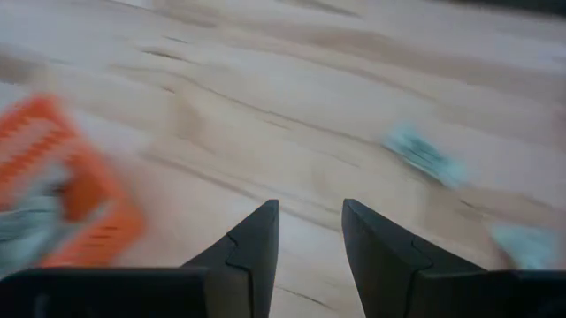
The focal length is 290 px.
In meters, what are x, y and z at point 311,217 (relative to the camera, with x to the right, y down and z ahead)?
(0.019, 0.039, 0.199)

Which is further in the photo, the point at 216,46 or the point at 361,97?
the point at 216,46

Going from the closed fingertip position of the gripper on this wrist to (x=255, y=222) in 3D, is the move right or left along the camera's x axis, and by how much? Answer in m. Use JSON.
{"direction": "left", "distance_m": 0.019}

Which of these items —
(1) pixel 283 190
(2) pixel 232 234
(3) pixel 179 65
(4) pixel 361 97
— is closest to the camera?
(2) pixel 232 234

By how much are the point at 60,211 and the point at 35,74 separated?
16.5cm

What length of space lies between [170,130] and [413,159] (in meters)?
0.191

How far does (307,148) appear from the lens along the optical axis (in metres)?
0.221

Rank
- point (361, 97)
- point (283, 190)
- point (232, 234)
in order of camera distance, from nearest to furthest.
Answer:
point (232, 234) < point (283, 190) < point (361, 97)

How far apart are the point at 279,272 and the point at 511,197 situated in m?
0.164

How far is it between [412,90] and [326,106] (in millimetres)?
71

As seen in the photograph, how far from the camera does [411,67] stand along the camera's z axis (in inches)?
9.59

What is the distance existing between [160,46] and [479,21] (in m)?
0.299

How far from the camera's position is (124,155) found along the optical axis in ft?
0.762

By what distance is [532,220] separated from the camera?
0.186 m

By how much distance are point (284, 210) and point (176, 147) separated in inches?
4.02

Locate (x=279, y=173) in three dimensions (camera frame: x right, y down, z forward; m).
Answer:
(-0.004, 0.009, 0.215)

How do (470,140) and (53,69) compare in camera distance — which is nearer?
(470,140)

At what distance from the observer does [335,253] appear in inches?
7.40

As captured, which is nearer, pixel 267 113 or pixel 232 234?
pixel 232 234

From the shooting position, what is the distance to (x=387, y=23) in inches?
10.50

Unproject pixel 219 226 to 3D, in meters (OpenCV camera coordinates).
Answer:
(-0.045, 0.046, 0.202)

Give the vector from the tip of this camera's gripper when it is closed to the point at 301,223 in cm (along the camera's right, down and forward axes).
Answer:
(0.1, 2.4, 8.9)

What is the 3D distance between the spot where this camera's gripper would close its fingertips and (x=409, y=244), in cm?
4.4

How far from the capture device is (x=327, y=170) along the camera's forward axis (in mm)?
212

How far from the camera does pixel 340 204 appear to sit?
0.660 feet

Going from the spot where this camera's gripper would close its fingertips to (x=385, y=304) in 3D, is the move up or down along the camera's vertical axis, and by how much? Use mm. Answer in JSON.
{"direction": "down", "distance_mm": 18}

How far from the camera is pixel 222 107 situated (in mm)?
244
